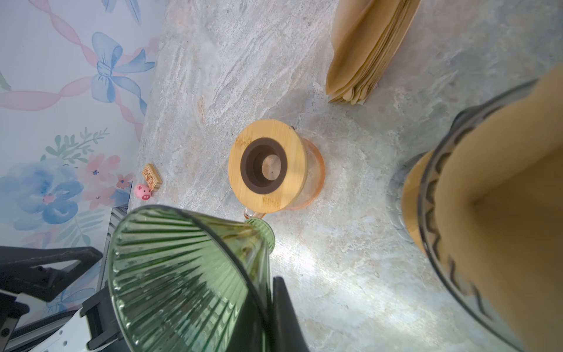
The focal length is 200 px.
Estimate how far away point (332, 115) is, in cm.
28.8
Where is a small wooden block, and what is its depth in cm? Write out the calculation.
Location: (151, 175)
Opposite edges: (145, 165), (158, 189)
Size in pixels = √((158 − 145)² + (189 − 165)²) = 27 px
Physical size ≈ 6.3 cm
Depth = focal length × physical size / size in pixels = 200 × 6.3 / 27 = 46.7 cm
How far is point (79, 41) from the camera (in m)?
0.431
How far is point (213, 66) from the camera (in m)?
0.405
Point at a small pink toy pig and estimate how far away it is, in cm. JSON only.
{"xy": [143, 193], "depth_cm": 46.2}
